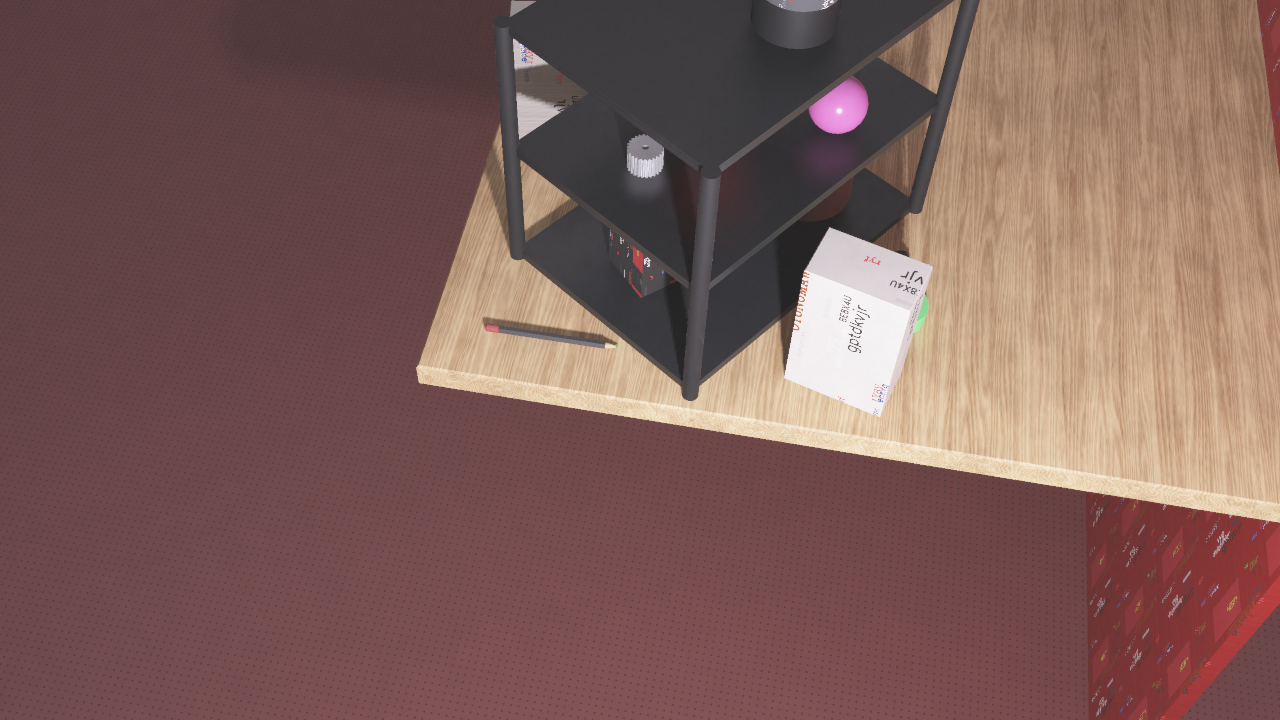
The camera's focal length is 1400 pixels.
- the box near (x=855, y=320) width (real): 0.11m
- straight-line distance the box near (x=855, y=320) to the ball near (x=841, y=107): 0.21m
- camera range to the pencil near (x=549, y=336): 1.38m
